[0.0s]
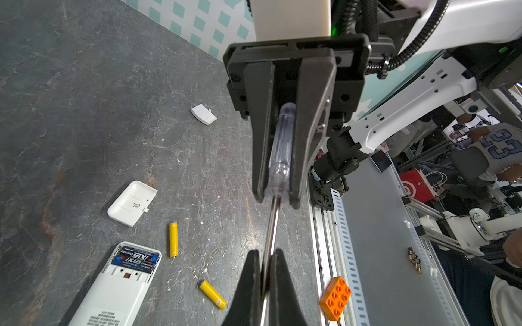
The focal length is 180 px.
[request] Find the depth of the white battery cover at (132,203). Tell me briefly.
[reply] The depth is 25.9 cm.
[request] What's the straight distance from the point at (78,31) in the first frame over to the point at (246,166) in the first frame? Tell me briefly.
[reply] Best guess: 41.5 cm.
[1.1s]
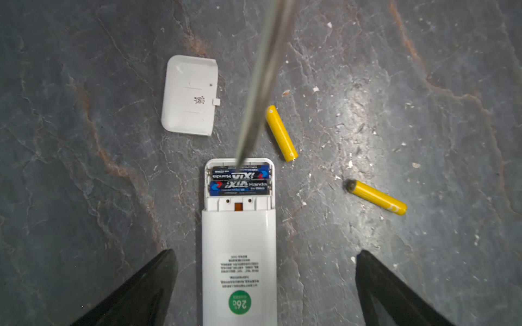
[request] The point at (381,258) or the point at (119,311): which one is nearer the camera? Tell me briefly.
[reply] The point at (119,311), by the look of it.
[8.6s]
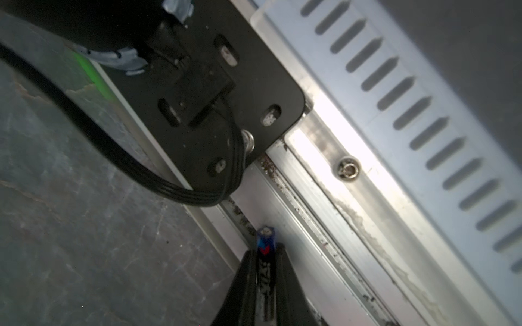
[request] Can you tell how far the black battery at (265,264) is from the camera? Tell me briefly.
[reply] That's 8.8 cm.
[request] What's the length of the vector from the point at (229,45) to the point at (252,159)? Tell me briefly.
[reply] ~5.0 cm
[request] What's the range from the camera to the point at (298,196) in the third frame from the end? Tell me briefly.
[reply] 9.2 cm, roughly.
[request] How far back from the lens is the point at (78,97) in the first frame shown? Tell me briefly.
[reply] 29.7 cm or so.
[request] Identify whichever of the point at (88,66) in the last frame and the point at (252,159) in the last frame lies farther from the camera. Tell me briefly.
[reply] That's the point at (88,66) in the last frame.
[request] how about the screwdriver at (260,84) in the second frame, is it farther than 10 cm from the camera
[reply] yes
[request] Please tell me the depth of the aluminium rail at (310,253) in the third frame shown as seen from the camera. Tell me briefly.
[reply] The aluminium rail at (310,253) in the third frame shown sits about 9.3 cm away.
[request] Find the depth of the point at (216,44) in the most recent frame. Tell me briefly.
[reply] Around 8.4 cm.
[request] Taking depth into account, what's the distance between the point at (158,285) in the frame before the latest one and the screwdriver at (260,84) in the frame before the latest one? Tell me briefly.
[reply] They're about 13.7 cm apart.
